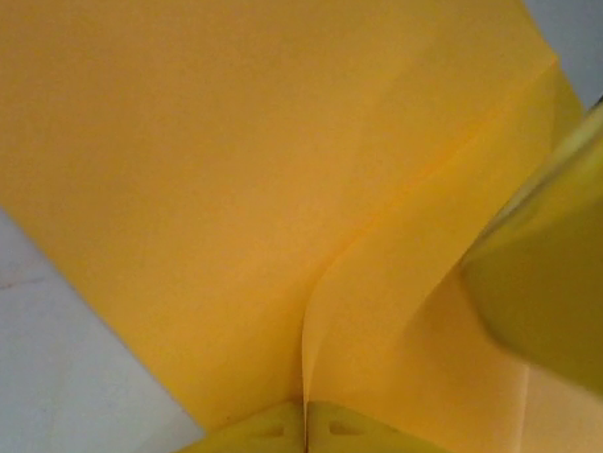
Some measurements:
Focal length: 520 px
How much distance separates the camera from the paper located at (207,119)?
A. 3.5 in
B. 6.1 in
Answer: A
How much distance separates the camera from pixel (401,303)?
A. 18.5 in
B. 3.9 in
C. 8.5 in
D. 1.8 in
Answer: B
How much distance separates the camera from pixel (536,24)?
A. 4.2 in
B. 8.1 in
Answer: A
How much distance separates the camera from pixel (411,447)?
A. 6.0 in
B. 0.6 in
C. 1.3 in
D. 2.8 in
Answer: D
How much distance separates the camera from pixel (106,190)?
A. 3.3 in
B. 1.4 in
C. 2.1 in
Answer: A
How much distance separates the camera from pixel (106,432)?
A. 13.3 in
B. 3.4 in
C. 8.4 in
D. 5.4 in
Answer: B
